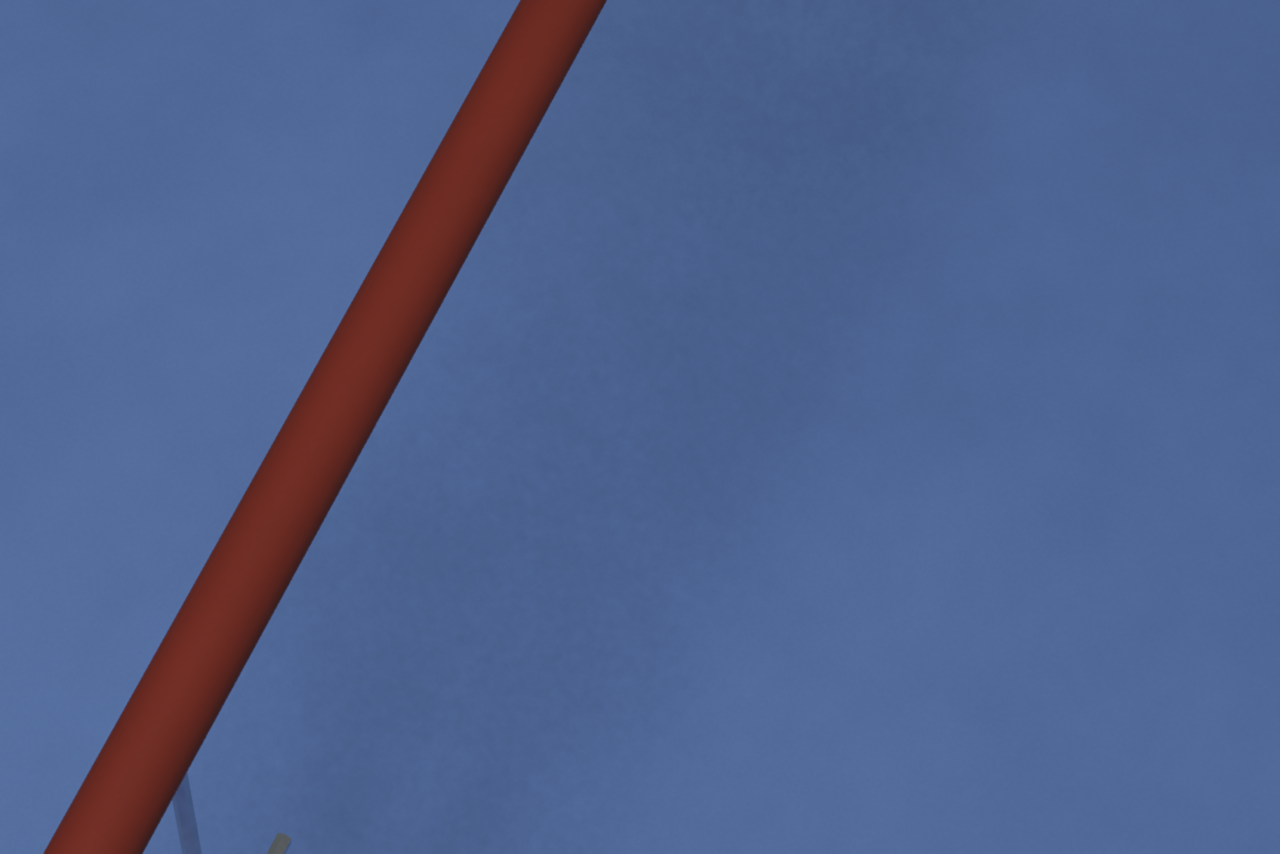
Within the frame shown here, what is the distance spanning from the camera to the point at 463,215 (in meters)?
0.581

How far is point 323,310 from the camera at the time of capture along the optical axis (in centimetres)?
78.6

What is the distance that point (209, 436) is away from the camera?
30.31 inches

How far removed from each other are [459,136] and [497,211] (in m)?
0.211

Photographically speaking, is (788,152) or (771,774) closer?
(771,774)

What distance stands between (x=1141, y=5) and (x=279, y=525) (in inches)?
13.78

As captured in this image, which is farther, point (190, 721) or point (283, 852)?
point (283, 852)

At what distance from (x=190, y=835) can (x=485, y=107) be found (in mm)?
135

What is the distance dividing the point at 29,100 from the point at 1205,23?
284 mm

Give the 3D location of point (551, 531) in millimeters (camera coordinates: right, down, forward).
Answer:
(-20, 23, 758)

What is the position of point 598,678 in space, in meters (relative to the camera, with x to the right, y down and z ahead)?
(-0.009, 0.055, 0.740)

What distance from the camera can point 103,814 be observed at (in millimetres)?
526

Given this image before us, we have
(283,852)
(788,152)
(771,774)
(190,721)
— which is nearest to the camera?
(190,721)

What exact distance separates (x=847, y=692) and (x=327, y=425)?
211 millimetres

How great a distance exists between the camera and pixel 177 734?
0.535 m

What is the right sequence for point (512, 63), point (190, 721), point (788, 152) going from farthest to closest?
point (788, 152), point (512, 63), point (190, 721)

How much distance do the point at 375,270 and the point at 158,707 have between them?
8.7 centimetres

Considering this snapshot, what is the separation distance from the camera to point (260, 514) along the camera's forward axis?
552 mm

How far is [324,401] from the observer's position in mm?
562

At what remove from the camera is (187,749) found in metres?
0.536

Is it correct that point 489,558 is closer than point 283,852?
No

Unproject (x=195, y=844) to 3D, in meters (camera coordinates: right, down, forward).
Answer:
(-0.075, 0.071, 0.577)

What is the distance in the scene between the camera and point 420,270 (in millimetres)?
575
